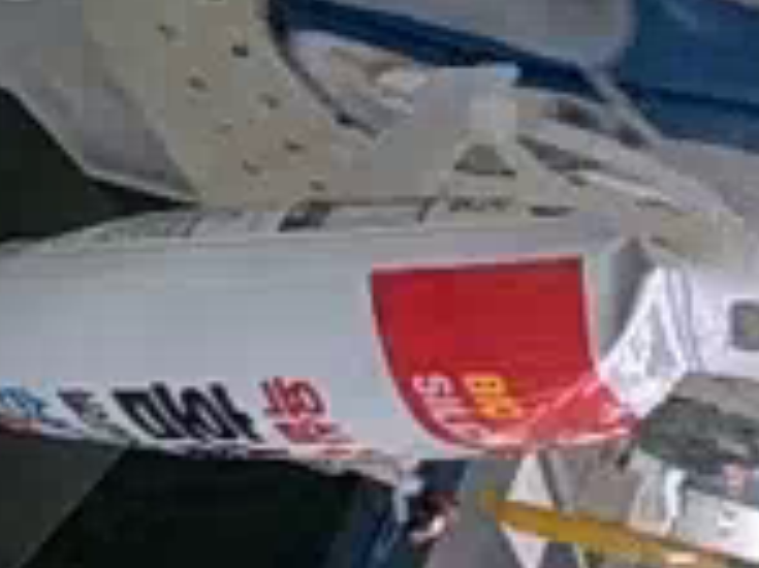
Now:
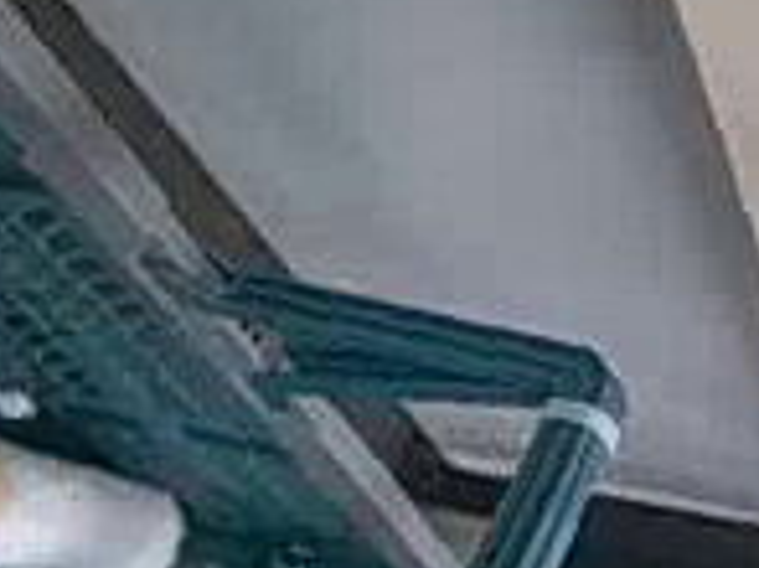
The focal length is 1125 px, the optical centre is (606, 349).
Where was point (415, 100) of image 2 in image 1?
out of view
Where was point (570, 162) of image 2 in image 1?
out of view
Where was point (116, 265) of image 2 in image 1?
out of view
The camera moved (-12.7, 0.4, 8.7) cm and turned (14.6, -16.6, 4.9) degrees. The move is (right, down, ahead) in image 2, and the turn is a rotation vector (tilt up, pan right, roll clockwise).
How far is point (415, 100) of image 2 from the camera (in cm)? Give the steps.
In image 1: out of view, so can't triangulate
Depth ≈ 37.0 cm
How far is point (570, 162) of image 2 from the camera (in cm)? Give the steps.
In image 1: out of view, so can't triangulate
Depth ≈ 36.6 cm
